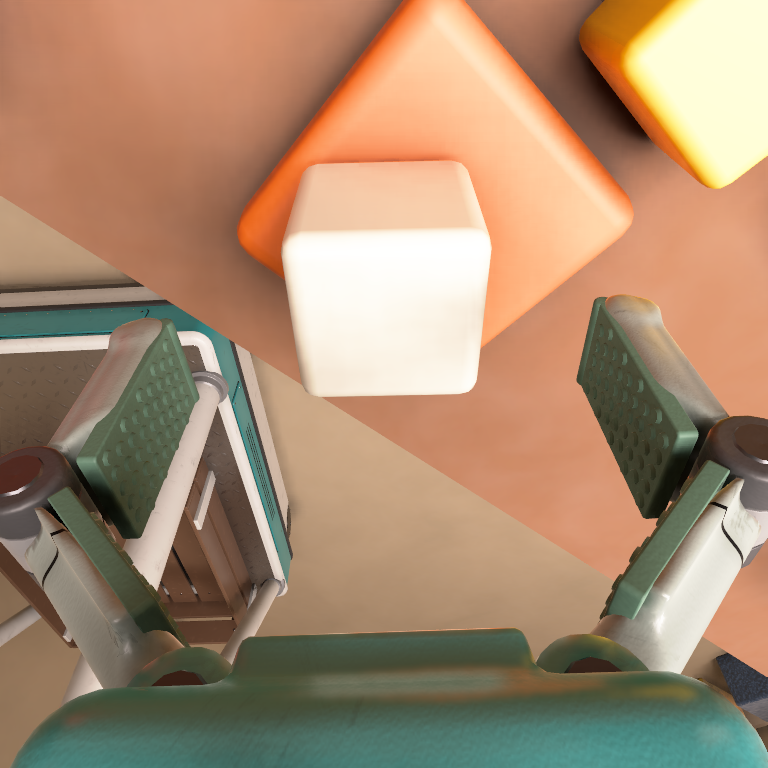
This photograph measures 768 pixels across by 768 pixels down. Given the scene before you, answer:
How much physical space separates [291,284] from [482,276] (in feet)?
0.16

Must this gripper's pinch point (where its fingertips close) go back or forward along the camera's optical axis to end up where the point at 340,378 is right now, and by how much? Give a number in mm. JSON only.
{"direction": "forward", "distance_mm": 30}

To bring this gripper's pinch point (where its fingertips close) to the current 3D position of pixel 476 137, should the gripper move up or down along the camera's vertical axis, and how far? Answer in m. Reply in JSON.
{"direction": "up", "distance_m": 0.070}

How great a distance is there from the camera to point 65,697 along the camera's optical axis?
56.1 centimetres

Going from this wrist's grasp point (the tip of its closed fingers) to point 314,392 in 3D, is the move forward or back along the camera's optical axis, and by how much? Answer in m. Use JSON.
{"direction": "forward", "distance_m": 0.034}

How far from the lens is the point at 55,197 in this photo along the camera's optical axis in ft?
0.72

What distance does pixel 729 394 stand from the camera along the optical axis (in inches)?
11.38

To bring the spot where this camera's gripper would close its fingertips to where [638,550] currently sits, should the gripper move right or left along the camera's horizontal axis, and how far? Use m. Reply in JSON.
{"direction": "right", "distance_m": 0.036}

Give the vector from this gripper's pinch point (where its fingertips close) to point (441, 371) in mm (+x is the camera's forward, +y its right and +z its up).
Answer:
(28, 17, -5)

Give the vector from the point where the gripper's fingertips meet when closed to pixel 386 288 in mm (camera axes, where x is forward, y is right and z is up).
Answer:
(10, 1, 16)

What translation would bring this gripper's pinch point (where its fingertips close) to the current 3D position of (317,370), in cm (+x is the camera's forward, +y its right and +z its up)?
(2.8, -2.0, -0.5)

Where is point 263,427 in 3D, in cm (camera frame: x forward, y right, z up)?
(124.1, -26.8, -9.7)

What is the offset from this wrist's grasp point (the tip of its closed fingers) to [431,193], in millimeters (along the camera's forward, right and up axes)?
(22, 13, 45)

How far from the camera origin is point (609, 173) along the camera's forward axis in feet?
0.65

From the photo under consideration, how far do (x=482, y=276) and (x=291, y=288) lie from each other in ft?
0.17

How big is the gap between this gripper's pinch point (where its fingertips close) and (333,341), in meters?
0.03

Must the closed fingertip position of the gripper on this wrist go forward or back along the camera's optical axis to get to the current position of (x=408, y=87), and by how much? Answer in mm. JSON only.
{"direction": "forward", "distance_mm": 33}

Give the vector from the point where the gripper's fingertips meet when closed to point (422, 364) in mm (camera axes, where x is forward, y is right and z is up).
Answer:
(27, 11, -3)

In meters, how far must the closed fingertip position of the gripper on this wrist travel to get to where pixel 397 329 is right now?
0.02

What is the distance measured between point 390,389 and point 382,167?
0.07 meters
